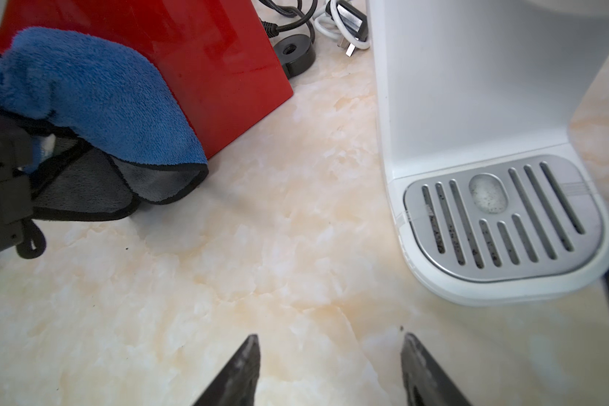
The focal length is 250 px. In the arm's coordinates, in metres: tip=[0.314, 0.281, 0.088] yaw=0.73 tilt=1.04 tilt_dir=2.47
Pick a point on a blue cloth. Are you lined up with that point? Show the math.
Blue cloth: at (92, 99)
Where the gripper would land if lowered vertically: (362, 360)
Error right in the image: about -0.159 m
Error up in the image: about 0.139 m
Image right, in the arm's axes = (cos(yaw), sin(yaw)) = (cos(0.73), sin(0.73)) = (0.745, 0.667)
Image up, in the arm's axes = (-sin(yaw), cos(yaw)) = (-0.667, 0.745)
Move = error right * image right + error up * image up = -0.159 * (0.745, 0.667) + 0.139 * (-0.667, 0.745) = (-0.211, -0.002) m
Target = tip + move = (0.314, 0.281) + (-0.211, -0.002) = (0.103, 0.279) m
Length of the move = sqrt((-0.211)^2 + (-0.002)^2) = 0.211 m
Lined up (within 0.02 m)? 0.211 >= 0.02, so no
